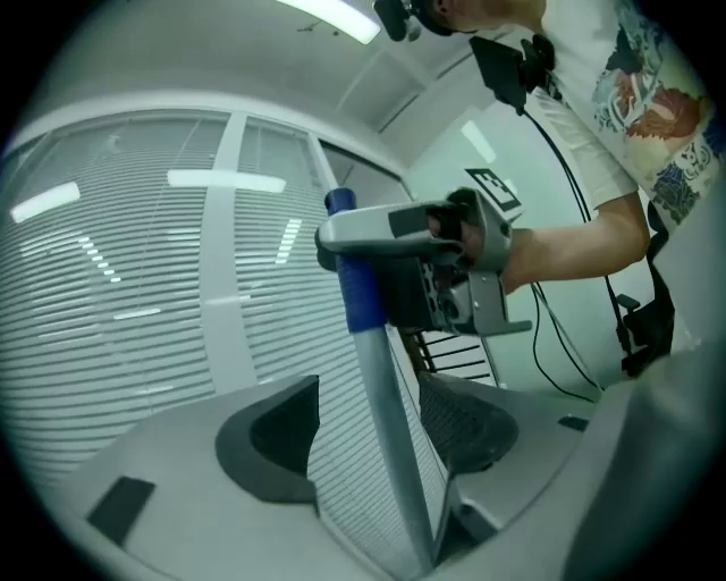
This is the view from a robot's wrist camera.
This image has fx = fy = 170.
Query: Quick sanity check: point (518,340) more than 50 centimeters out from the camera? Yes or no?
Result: yes
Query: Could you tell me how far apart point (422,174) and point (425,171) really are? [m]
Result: about 0.039 meters
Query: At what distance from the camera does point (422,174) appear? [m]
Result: about 1.383 meters
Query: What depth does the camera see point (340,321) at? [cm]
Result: about 50.4 centimeters
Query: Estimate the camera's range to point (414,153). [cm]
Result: about 171.7 centimeters
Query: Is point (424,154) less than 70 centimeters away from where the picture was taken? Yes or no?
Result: no
